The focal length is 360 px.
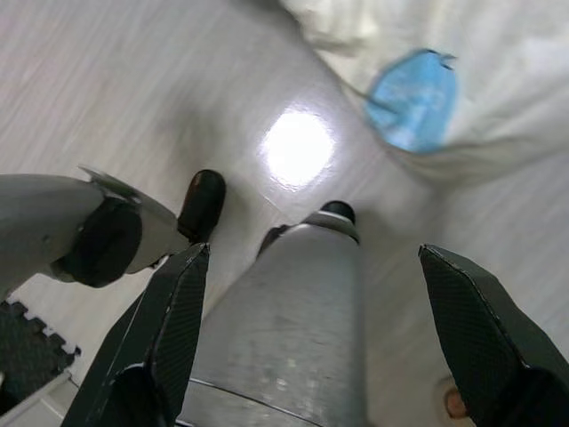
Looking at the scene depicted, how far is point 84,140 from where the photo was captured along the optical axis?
737 mm

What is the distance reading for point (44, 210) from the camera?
0.262 m

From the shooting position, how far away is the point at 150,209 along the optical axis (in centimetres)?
39.5

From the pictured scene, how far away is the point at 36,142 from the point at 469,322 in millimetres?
879

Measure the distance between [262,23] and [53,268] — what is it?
52.1cm

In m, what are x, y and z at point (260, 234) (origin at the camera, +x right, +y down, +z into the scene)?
(-0.038, 0.043, 0.698)

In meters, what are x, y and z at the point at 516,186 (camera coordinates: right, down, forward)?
(0.391, -0.042, 0.603)

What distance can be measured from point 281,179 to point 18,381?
747 millimetres

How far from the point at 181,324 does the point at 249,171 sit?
0.611 m

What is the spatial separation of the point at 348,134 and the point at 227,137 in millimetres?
220

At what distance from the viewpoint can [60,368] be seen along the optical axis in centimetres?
81.0

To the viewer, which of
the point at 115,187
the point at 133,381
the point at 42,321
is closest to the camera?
the point at 133,381

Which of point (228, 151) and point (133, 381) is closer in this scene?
point (133, 381)

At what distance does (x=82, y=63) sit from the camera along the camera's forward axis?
711 mm

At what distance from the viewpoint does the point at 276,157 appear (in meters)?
0.667

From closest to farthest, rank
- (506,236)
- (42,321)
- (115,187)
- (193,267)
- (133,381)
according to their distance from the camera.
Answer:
(133,381) → (193,267) → (115,187) → (506,236) → (42,321)

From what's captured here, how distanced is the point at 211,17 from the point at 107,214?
48.1 centimetres

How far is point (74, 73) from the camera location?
28.25 inches

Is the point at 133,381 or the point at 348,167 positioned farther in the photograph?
the point at 348,167

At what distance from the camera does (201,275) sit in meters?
0.100

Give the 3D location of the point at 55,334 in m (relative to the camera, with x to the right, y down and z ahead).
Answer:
(-0.492, 0.267, 0.814)

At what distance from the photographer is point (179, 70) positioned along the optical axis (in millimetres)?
677

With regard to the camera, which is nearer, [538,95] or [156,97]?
[538,95]
